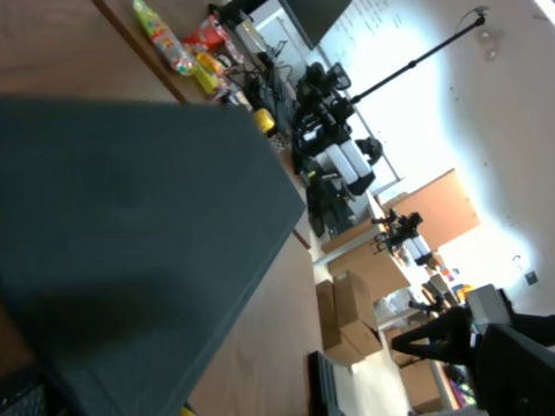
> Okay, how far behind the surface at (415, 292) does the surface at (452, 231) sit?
Seen from the camera, the surface at (452, 231) lies further off than the surface at (415, 292) by about 1.30 metres.
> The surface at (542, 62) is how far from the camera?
The picture puts the surface at (542, 62) at a depth of 3.30 metres.
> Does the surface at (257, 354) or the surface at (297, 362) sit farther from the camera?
Of the surface at (257, 354) and the surface at (297, 362), the one sitting further away is the surface at (297, 362).
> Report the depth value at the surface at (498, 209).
In camera coordinates, the surface at (498, 209) has a depth of 3.96 metres.
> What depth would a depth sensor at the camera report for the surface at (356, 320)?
Measured from the camera, the surface at (356, 320) is 2.64 metres away.
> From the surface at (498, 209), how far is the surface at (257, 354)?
The surface at (498, 209) and the surface at (257, 354) are 4.20 metres apart.
